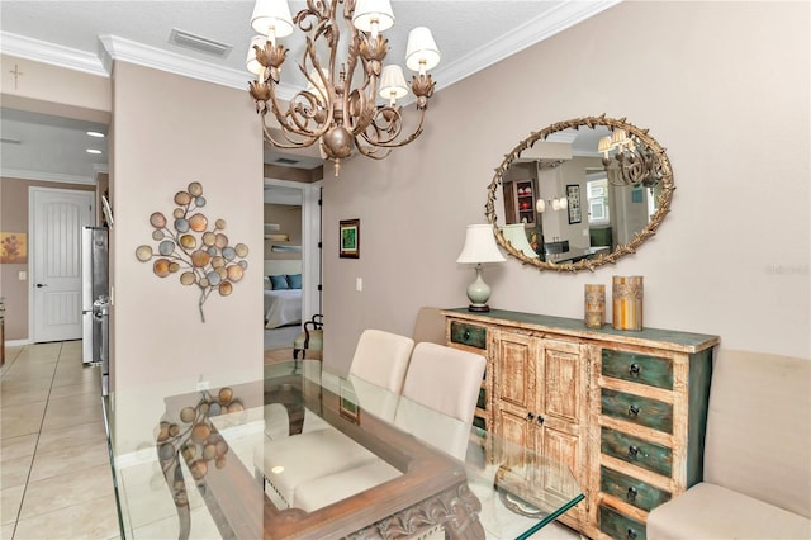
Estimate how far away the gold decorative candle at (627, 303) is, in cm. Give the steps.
Edge pixels: (627, 276), (627, 330)
Physical size ≈ 25.7 cm
Apparent size = 330 - 276 = 54 px
Focal length ≈ 430 px
Depth = focal length * physical size / apparent size = 430 * 25.7 / 54 = 204.6 cm
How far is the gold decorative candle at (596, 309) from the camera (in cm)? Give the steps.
Edge pixels: (595, 284), (594, 328)
Physical size ≈ 21.9 cm
Apparent size = sqrt((595 - 594)^2 + (328 - 284)^2) = 44 px
Depth = focal length * physical size / apparent size = 430 * 21.9 / 44 = 214.0 cm
